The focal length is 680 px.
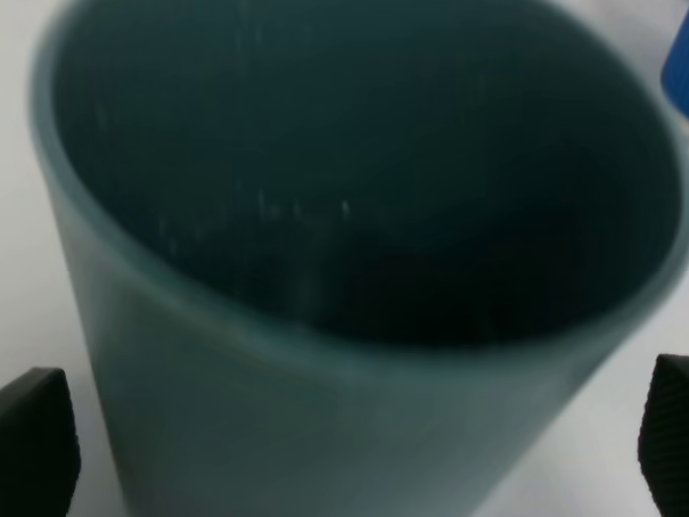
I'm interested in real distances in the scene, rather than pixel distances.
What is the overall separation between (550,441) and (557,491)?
0.014 meters

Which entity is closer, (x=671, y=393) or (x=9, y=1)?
(x=671, y=393)

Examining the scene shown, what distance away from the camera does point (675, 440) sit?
0.360ft

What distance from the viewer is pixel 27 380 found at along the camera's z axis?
4.36 inches

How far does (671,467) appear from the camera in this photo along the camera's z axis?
111 mm

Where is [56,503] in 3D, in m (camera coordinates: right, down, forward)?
(-0.047, 0.040, 0.112)

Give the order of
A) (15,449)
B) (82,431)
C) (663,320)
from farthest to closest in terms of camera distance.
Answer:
1. (663,320)
2. (82,431)
3. (15,449)

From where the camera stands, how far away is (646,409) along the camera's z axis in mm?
120

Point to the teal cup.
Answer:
(320, 357)

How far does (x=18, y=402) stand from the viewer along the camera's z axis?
10.2cm

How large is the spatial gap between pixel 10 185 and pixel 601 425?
0.572 ft

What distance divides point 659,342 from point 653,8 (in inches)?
8.43

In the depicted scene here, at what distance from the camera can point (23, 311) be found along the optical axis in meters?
0.170

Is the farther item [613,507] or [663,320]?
[663,320]

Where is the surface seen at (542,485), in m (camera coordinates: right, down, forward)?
(0.046, 0.053, 0.161)

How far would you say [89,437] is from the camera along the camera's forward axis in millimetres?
152

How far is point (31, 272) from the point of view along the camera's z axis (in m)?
0.179

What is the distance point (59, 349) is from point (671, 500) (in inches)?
5.25
